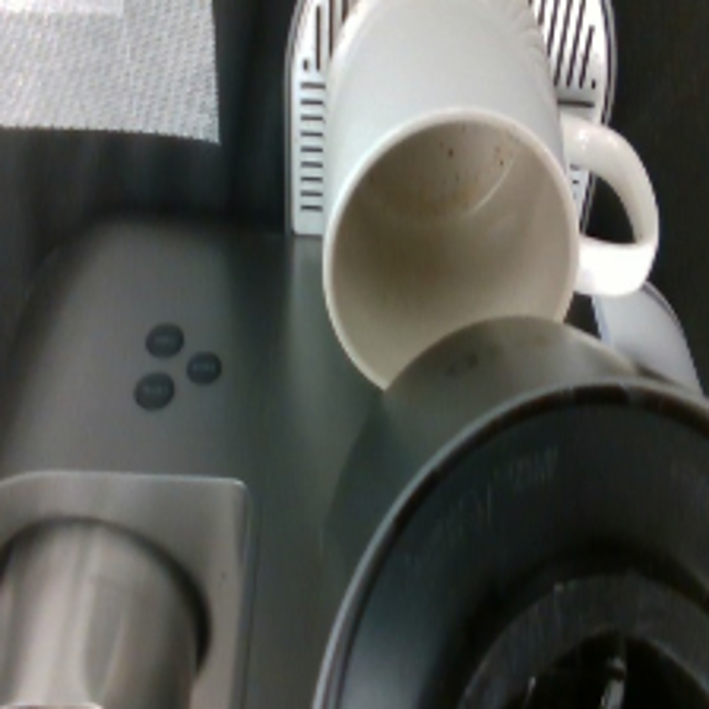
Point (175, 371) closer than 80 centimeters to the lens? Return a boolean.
true
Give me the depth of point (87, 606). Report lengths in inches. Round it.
12 inches.
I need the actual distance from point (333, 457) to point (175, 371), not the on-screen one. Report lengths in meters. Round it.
0.08 meters or so.
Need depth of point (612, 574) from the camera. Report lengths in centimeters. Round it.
I'd estimate 14 centimeters.
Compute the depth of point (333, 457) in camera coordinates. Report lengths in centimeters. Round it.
The depth is 31 centimeters.
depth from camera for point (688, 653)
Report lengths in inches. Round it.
Close to 6 inches.
